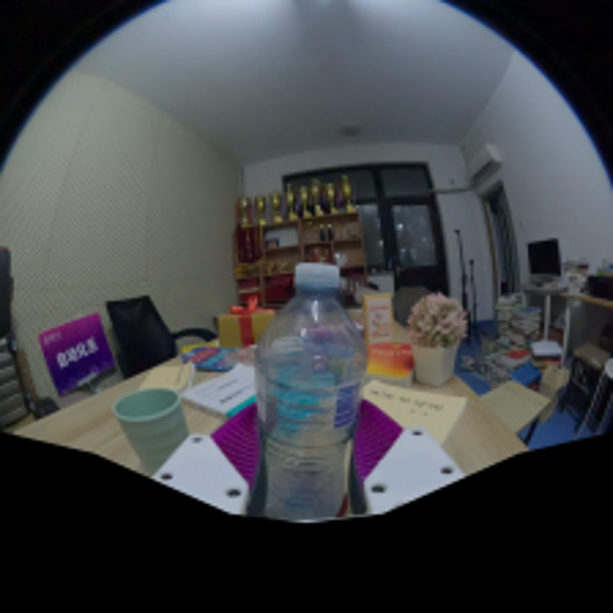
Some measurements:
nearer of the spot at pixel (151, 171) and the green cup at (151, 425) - the green cup at (151, 425)
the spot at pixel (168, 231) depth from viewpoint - 2.03 m
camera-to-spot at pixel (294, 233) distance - 3.35 m
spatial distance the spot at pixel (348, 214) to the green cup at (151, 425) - 3.35 m
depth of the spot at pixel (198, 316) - 2.51 m
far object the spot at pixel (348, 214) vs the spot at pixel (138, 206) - the spot at pixel (348, 214)
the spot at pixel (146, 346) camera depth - 1.29 m
